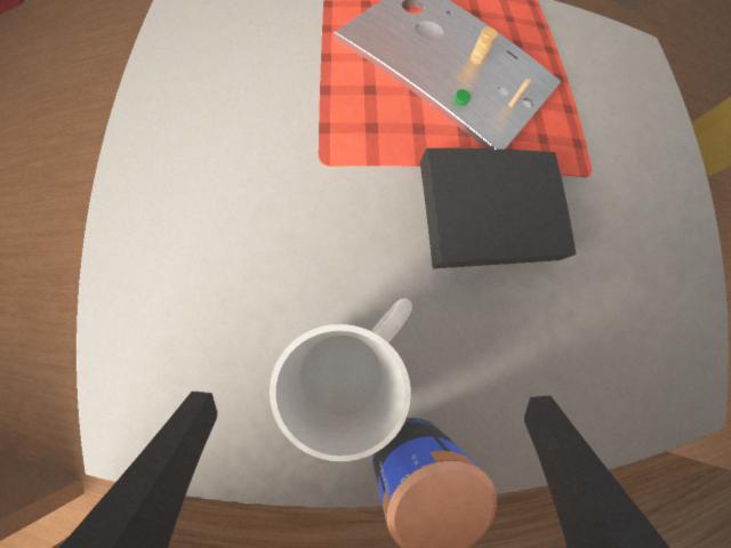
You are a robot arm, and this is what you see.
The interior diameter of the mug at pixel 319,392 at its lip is 2.9 inches.
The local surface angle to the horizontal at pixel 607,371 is 0°.
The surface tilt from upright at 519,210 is 90°.
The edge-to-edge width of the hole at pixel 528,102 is 0.5 inches.
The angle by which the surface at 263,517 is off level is 90°.
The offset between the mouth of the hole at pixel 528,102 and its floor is 0.2 inches.
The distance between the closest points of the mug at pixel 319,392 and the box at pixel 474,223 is 1.8 inches.
